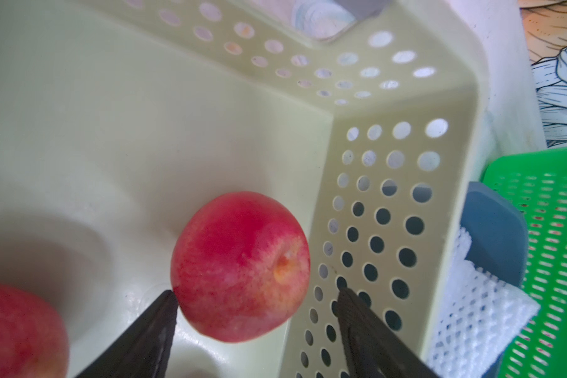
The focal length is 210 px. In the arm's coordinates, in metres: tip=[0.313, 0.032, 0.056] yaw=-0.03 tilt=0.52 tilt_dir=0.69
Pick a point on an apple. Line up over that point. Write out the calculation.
Apple: at (241, 266)
Where the gripper would land: (260, 302)
Error right in the picture ≈ -0.011 m
Error up in the picture ≈ 0.022 m
Picture right, in the arm's axes = (cos(yaw), sin(yaw)) = (cos(-0.03), sin(-0.03)) = (1.000, -0.030)
Picture up, in the arm's axes = (-sin(yaw), cos(yaw)) = (0.030, 1.000)
Move = error right × picture right + error up × picture up = -0.011 × (1.000, -0.030) + 0.022 × (0.030, 1.000) = (-0.010, 0.022) m
New position = tip + move = (0.313, 0.032) + (-0.010, 0.022) = (0.303, 0.054) m
Distance to move = √((-0.010)² + 0.022²) = 0.024 m
Lined up before the move (within 0.02 m)? 0.024 ≥ 0.02, so no
